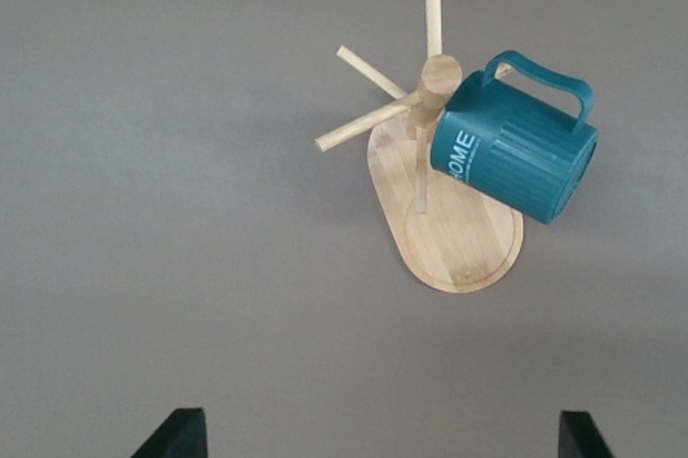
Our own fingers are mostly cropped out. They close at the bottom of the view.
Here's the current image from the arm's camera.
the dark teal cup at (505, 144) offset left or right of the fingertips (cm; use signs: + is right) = 6.7
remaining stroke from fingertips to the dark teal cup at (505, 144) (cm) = 24.7
